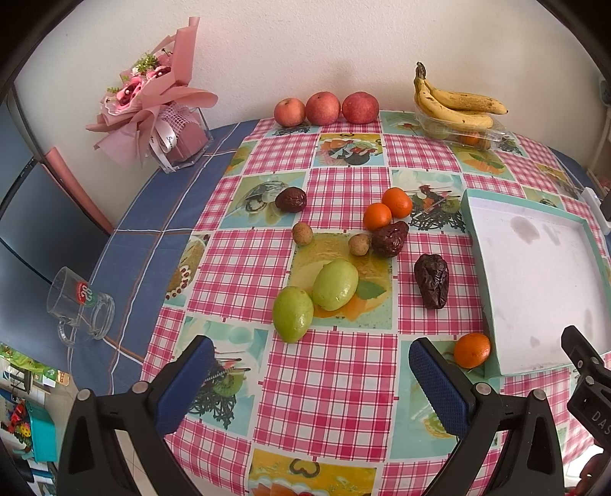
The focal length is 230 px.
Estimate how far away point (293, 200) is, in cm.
28.6
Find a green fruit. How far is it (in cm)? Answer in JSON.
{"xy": [336, 283], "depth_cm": 21.3}
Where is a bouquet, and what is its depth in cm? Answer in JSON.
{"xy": [147, 112], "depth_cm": 26.5}
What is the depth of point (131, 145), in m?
0.324
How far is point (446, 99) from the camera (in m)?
0.296
